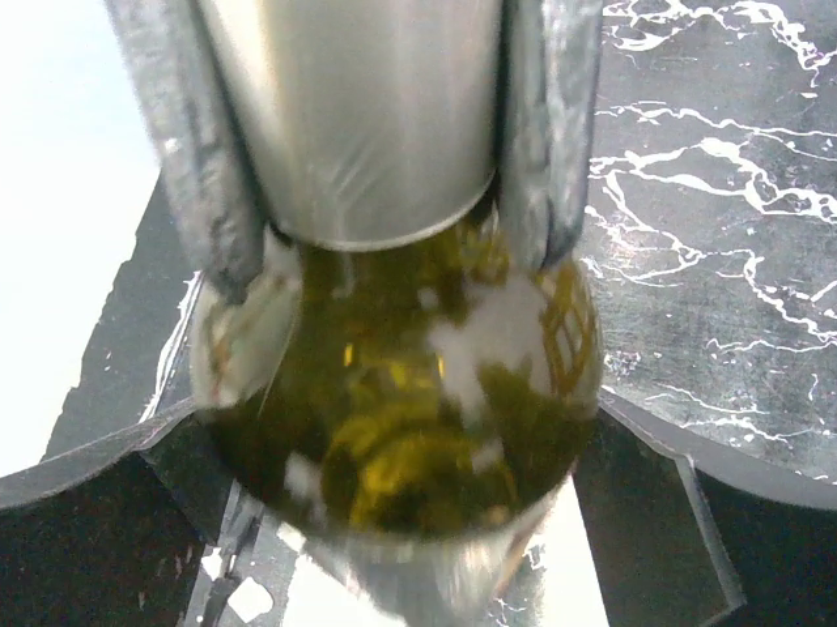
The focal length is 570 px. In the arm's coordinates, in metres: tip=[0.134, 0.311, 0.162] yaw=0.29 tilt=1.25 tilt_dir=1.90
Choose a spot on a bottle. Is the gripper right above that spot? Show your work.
Bottle: at (399, 366)
Going straight down, the gripper lands at: (403, 391)
Offset right in the picture: about 0.007 m
Offset up in the picture: about -0.015 m, after correcting for the viewing angle (in raw pixels, the point is above the landing spot)
Picture right, in the arm's axes = (cos(yaw), sin(yaw)) = (cos(0.29), sin(0.29)) = (0.958, 0.286)
Picture up, in the arm's axes = (-sin(yaw), cos(yaw)) = (-0.286, 0.958)
Move = offset right * picture right + offset up * picture up = 0.007 * (0.958, 0.286) + (-0.015) * (-0.286, 0.958) = (0.011, -0.012) m
Goal = tip + move = (0.134, 0.311) + (0.011, -0.012) = (0.145, 0.299) m
Distance to move = sqrt(0.011^2 + (-0.012)^2) = 0.016 m
Lined up (within 0.02 m)? 0.016 < 0.02, so yes
